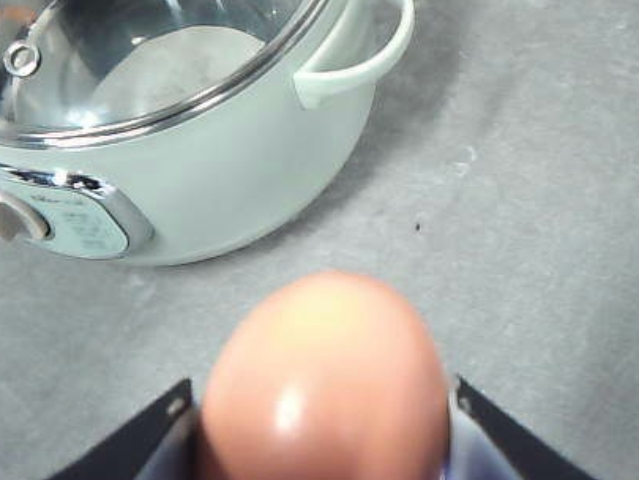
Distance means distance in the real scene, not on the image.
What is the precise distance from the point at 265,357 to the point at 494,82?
371 millimetres

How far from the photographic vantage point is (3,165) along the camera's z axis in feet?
1.008

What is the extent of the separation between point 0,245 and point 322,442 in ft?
1.268

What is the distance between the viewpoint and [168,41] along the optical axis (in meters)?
0.471

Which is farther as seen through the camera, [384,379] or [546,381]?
[546,381]

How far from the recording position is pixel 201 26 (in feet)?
1.530

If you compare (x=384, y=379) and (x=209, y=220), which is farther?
(x=209, y=220)

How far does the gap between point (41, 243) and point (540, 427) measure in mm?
264

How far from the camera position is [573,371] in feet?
1.176

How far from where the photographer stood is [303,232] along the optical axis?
414 millimetres

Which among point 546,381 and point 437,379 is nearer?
point 437,379

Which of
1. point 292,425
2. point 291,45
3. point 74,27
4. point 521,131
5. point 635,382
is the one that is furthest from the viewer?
point 74,27

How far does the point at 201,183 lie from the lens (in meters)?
0.328

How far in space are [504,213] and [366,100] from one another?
0.331ft

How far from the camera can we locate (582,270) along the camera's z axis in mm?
383

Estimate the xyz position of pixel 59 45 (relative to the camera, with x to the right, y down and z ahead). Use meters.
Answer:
(-0.164, -0.122, 0.453)

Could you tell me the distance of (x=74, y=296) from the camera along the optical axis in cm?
41.4

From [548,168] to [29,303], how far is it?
312 millimetres

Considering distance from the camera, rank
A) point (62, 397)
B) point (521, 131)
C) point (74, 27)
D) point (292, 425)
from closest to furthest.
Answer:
point (292, 425) < point (62, 397) < point (521, 131) < point (74, 27)

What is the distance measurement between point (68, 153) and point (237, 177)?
0.253ft

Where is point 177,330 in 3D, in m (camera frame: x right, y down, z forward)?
(-0.079, 0.051, 0.396)

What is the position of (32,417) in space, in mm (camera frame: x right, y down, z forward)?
(-155, 96, 384)

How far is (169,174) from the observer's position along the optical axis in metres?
0.315
